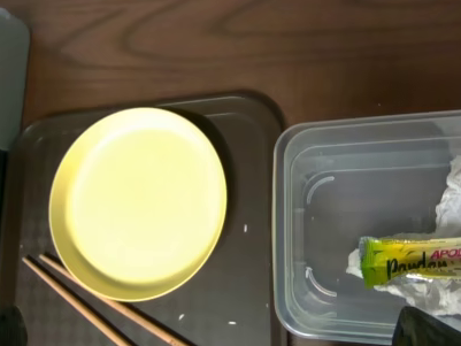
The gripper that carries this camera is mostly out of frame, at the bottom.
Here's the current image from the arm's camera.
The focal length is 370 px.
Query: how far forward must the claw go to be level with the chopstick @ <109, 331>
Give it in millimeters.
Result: Something like 203 mm.
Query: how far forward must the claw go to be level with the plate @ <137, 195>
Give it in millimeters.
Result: Something like 272 mm.
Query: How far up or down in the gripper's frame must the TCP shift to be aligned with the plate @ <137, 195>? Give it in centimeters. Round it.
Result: The gripper should go 8 cm down.
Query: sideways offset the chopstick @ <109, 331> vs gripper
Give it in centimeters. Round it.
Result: That's 9 cm left.
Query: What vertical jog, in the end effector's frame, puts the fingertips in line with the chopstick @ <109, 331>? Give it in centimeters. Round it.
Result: Move the gripper 19 cm down.
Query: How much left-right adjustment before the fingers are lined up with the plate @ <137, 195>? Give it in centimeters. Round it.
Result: 7 cm left, roughly.
